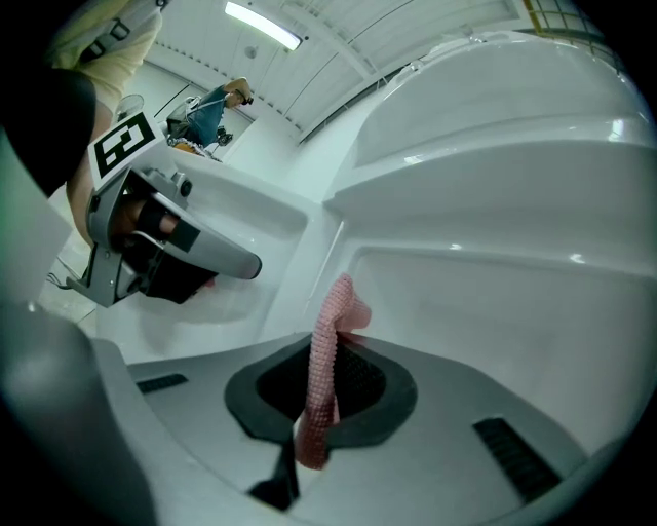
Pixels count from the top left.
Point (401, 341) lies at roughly 8 in from the camera.
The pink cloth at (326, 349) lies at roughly 3 in from the camera.
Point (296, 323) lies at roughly 6 in from the camera.
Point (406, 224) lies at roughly 4 in from the camera.
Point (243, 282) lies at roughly 7 in from the camera.
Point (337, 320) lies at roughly 4 in from the camera.
